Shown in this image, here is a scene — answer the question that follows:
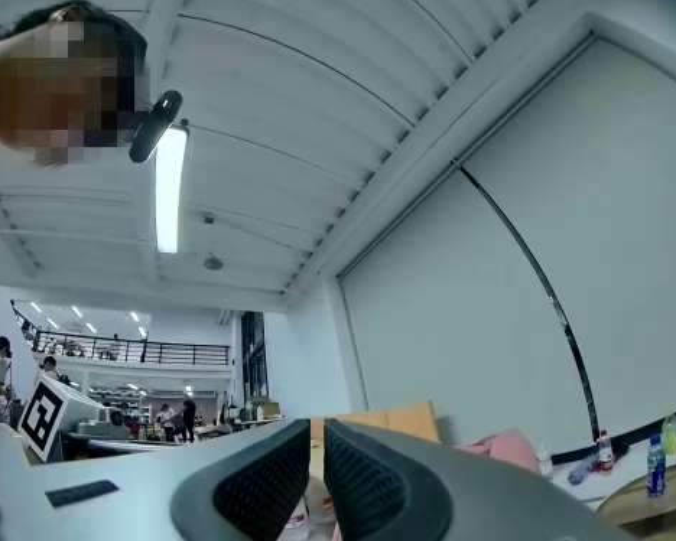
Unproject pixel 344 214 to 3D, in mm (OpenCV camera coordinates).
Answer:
(74, -606, 2367)

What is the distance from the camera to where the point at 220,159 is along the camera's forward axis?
158.1 centimetres

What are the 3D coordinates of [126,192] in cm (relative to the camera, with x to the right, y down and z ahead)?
(-184.5, -80.5, 143.3)

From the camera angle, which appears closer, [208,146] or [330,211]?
[208,146]

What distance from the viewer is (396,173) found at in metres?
1.841

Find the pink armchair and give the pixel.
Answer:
(501, 450)

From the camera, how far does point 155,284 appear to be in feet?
7.619

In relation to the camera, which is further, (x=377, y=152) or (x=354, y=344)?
(x=354, y=344)

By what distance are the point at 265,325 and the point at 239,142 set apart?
3.494 metres

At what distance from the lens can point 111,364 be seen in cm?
349.4

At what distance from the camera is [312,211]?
2275mm

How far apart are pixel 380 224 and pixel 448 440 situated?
197.2 centimetres

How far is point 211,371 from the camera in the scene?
14.970ft

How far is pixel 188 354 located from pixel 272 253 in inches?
166.35

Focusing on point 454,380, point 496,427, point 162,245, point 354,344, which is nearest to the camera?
point 496,427

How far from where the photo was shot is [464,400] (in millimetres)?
1239

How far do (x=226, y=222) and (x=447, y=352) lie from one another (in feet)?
7.639

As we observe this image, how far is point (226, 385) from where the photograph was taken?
15.087ft
